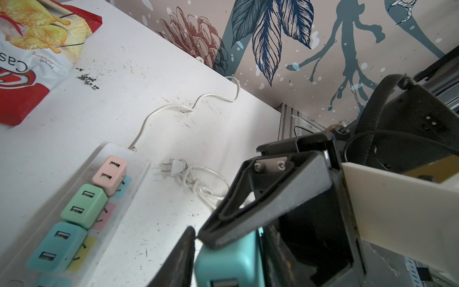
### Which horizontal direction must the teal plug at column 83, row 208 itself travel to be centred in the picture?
Right.

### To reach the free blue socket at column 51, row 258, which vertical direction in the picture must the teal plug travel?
Down.

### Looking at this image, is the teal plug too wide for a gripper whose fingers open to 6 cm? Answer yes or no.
No.

